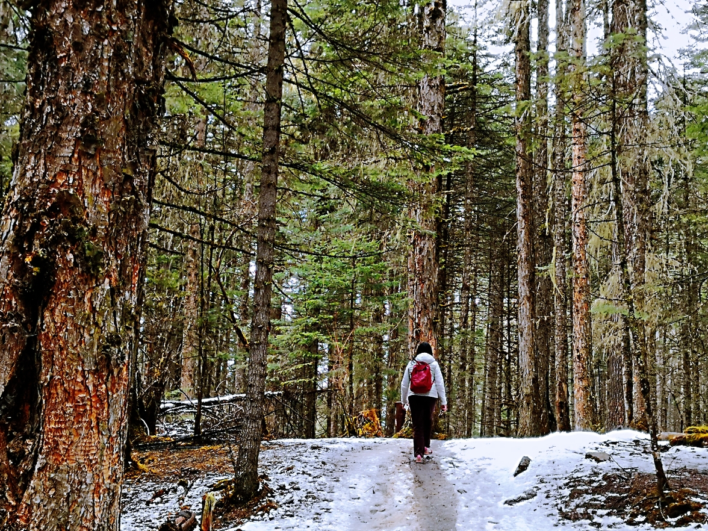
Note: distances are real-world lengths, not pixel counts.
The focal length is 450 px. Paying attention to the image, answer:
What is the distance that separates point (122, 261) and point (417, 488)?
5600mm

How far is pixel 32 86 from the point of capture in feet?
7.97

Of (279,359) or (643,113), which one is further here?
(279,359)

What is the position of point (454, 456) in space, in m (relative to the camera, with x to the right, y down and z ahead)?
(1.82, 3.46, 8.12)

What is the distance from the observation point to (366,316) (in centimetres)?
1361

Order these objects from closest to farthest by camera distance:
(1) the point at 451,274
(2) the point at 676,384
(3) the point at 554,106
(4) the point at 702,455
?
(4) the point at 702,455 → (3) the point at 554,106 → (1) the point at 451,274 → (2) the point at 676,384

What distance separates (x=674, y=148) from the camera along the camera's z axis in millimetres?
10062

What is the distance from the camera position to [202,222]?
9.14m

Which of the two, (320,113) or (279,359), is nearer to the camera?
(320,113)

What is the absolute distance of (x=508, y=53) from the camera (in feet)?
57.5

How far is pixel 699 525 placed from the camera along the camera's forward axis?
3.89 m

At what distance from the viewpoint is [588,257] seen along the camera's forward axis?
12648 mm

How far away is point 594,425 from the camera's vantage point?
11.1 meters

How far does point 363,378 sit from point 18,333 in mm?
14114

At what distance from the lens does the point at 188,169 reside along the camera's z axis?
7.97m

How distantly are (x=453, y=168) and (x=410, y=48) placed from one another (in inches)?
90.9

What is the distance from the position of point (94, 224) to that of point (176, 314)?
750cm

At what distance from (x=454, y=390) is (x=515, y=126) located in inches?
524

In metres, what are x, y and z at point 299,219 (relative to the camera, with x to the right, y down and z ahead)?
(-1.03, -0.87, 8.46)

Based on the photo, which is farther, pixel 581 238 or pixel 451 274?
pixel 451 274

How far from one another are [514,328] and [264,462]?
53.4ft

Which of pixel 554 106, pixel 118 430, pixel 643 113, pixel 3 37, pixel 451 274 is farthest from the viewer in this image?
pixel 451 274

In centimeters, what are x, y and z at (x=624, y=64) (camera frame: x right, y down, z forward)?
(566, -422, 940)
